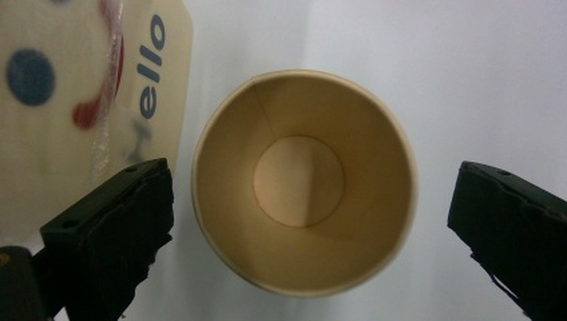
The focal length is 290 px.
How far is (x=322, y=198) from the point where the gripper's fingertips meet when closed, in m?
0.062

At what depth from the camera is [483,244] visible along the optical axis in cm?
7.6

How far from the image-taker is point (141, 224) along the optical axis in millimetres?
70

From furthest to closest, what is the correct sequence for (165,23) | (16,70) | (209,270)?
(209,270)
(165,23)
(16,70)

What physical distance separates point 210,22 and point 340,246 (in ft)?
0.503

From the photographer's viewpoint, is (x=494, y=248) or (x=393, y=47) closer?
(x=494, y=248)

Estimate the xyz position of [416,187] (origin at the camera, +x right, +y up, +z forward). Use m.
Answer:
(0.043, -0.009, 0.093)

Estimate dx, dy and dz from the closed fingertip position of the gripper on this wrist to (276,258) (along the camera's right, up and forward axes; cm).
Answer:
(-1.3, -3.1, 0.0)

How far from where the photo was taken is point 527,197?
0.065 meters

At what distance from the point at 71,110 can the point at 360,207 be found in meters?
0.116

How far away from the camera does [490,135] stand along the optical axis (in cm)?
17.2

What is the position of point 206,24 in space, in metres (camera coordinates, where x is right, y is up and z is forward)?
(-0.048, 0.085, 0.181)

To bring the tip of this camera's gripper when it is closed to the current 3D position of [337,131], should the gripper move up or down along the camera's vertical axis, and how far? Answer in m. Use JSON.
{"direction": "up", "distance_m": 0.021}

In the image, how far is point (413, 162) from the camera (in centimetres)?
9.3

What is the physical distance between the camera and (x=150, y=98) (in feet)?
0.426

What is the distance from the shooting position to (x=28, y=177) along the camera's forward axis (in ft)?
0.236

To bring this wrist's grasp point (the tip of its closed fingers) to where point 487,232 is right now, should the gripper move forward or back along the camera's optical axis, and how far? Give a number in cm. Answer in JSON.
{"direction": "back", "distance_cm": 3.8}

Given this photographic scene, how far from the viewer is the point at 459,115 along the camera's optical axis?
17.3cm

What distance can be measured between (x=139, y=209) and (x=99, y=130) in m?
0.044

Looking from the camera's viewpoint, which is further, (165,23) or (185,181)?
(185,181)

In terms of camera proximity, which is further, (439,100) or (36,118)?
(439,100)

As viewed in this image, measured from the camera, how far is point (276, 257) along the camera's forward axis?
11.5 cm

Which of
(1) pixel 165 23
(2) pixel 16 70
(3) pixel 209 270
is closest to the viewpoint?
(2) pixel 16 70

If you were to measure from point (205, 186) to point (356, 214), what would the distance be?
0.241ft

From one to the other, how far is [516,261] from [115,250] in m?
0.090

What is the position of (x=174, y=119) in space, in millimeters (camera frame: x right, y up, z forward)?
(-61, 23, 162)

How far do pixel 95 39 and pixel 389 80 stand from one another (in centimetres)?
15.0
